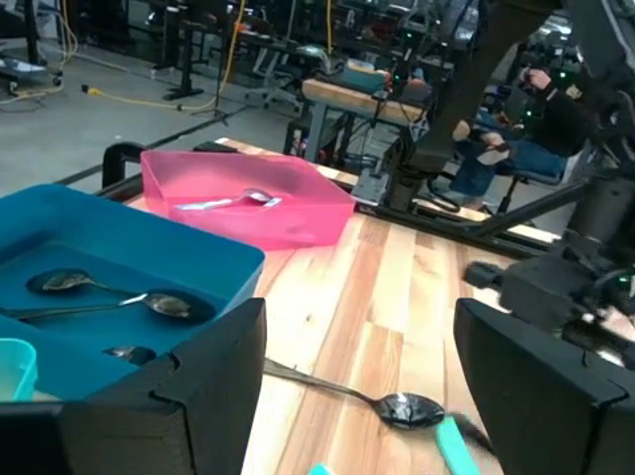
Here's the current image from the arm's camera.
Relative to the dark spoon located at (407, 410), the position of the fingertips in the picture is higher.
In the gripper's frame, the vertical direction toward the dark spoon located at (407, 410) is down.
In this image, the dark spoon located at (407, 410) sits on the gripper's right.
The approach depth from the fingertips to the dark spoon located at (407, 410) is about 19.0 centimetres.
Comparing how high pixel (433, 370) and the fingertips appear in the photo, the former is lower.
